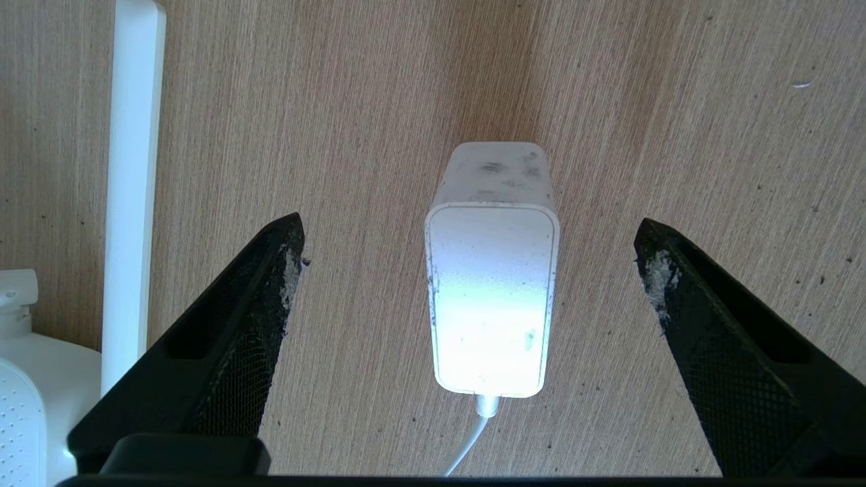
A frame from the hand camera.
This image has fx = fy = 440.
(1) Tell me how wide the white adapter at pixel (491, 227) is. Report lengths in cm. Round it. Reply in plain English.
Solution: For the white adapter at pixel (491, 227), the width is 3 centimetres.
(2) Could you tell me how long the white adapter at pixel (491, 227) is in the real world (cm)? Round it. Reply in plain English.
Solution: The estimate for the length of the white adapter at pixel (491, 227) is 7 centimetres.
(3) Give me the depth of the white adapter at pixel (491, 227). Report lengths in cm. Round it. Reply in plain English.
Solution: The camera sees the white adapter at pixel (491, 227) at a depth of 9 centimetres.
